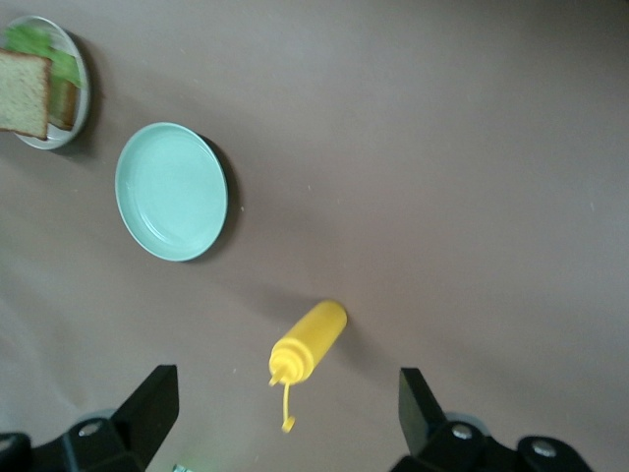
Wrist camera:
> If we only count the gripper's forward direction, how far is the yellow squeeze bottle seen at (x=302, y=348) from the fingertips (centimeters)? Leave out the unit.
21.4
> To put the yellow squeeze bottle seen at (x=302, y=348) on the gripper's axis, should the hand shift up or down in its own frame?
down
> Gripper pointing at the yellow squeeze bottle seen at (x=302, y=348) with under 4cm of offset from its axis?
no
